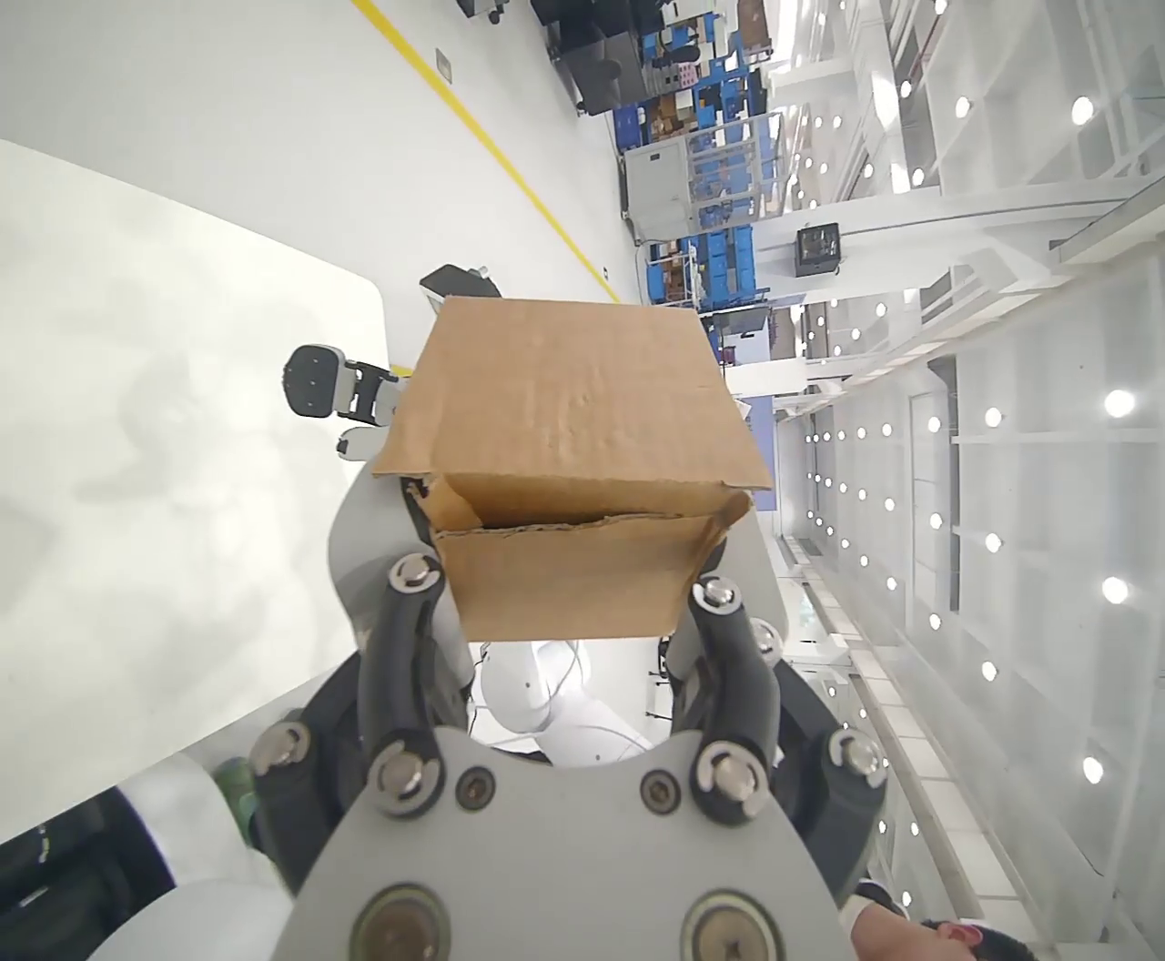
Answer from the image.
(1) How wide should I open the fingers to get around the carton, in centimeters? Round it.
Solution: 9
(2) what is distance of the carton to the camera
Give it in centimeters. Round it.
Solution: 10
